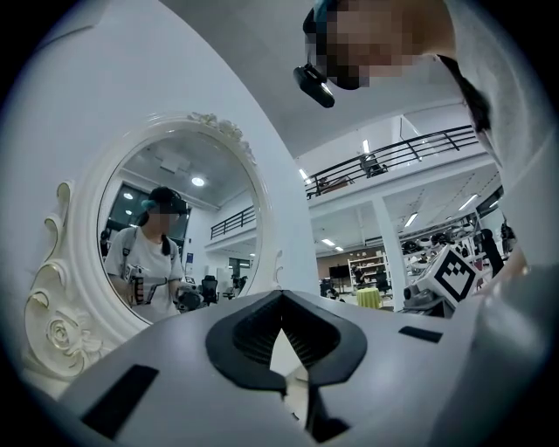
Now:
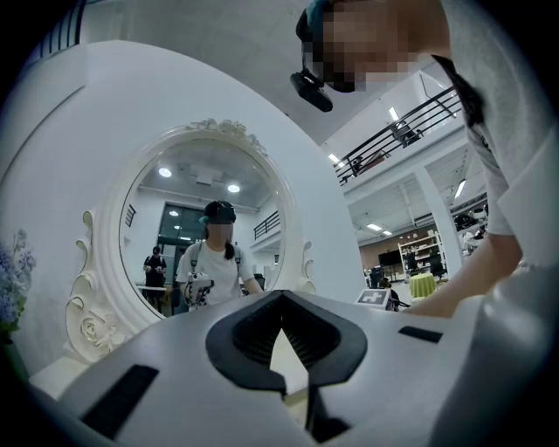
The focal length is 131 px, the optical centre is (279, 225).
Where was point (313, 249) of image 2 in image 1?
[283, 256]
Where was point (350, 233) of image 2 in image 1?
[311, 245]
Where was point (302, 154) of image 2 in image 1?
[281, 169]
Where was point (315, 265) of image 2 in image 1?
[283, 272]
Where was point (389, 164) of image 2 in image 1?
[351, 189]
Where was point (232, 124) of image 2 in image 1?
[231, 126]
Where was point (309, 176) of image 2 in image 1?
[285, 190]
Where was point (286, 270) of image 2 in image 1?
[260, 273]
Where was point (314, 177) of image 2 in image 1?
[288, 192]
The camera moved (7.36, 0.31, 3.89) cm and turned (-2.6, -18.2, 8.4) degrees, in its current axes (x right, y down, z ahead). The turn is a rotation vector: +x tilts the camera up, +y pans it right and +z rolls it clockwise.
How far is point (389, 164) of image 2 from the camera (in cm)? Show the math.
Same point in image 1: (351, 189)
Lens distortion: too large to triangulate
Depth by eye ≈ 199.5 cm
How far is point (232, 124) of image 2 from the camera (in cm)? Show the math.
Same point in image 1: (231, 126)
Lens distortion: too large to triangulate
Depth by eye ≈ 40.2 cm
